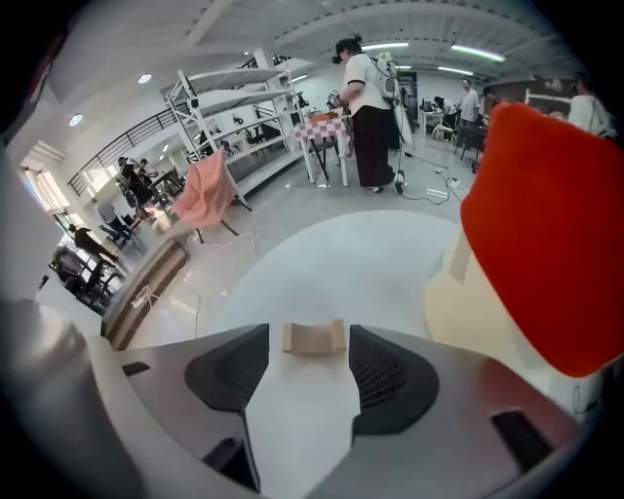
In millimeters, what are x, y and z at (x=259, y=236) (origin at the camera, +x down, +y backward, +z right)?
(-145, -1330, -479)

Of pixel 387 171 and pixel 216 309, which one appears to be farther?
pixel 387 171

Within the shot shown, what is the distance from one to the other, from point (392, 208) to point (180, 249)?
7.507ft

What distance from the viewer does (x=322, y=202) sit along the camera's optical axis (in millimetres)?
1453

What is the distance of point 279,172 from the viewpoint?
2394mm

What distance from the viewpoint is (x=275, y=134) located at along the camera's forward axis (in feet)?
10.76

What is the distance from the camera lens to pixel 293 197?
1655 millimetres

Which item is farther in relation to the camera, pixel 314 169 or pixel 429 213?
pixel 314 169

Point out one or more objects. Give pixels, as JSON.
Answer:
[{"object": "small wooden block", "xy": [314, 338]}, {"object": "table", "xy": [351, 264]}, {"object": "red container", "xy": [546, 233]}]

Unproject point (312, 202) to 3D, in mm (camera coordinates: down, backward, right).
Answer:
(-522, -1496, 18)

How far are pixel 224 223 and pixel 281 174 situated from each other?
56.54 inches

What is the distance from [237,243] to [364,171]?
1378 mm

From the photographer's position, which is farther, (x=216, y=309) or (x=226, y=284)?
(x=226, y=284)

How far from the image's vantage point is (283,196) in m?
1.75

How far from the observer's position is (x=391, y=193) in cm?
130.1

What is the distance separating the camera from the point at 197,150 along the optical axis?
142.7cm

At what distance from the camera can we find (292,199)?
1.63 metres

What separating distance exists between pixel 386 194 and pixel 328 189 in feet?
2.11
